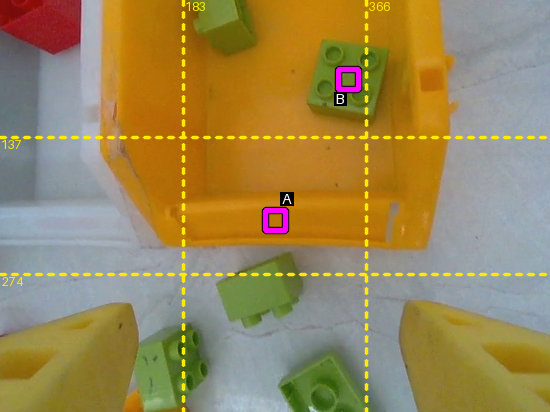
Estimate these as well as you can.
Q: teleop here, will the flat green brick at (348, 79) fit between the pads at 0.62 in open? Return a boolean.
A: False
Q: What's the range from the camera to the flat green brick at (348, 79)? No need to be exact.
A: 7 in
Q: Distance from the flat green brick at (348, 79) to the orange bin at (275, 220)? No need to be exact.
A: 3 in
